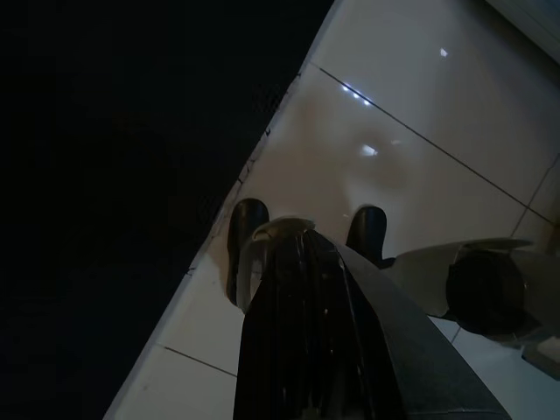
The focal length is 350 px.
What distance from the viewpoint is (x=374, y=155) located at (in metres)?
0.70

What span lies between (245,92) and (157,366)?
0.50m

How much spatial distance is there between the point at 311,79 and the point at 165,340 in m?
0.54

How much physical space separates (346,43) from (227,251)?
454 millimetres

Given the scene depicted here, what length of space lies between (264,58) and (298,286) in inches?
24.00

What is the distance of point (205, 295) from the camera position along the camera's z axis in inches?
24.23

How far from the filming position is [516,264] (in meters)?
0.32

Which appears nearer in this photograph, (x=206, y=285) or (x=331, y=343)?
(x=331, y=343)

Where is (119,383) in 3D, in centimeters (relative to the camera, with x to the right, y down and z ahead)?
(-28.2, 30.3, 61.0)

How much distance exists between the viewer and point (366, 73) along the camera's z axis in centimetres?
68.5

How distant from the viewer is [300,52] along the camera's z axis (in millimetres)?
623

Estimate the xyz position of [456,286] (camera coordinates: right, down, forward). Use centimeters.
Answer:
(18.1, 7.8, 35.9)

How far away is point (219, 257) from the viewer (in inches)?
24.45

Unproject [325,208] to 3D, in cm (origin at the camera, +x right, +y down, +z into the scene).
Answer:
(8.9, -0.4, 68.8)

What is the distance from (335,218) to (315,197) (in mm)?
60

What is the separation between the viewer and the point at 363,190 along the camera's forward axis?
0.71 m

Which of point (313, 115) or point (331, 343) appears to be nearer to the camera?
point (331, 343)

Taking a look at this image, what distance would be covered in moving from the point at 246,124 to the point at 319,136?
0.15m

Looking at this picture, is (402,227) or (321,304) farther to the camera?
(402,227)

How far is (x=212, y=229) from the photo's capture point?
0.62 meters

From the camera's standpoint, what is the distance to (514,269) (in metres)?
0.32
